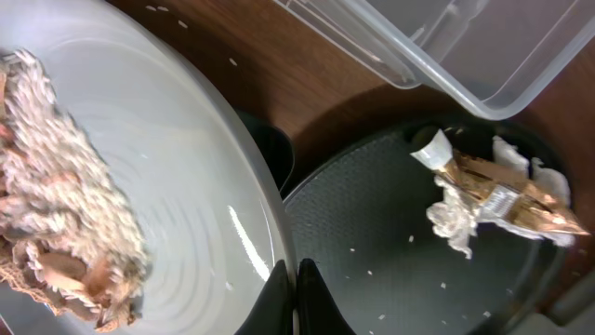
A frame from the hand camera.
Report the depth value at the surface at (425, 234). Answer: 304 mm
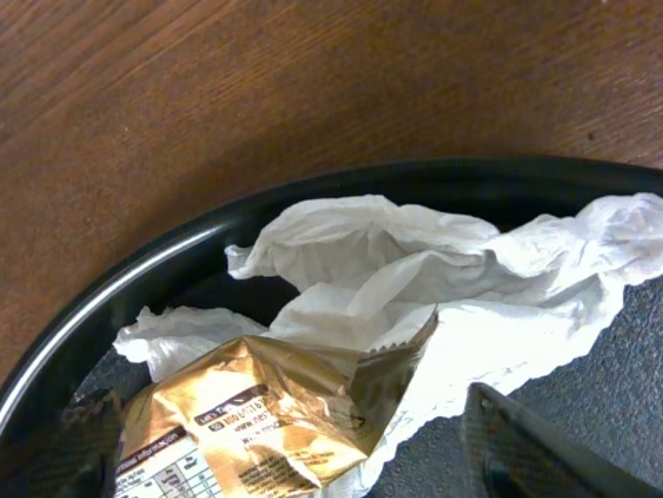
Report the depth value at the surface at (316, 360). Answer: 100 mm
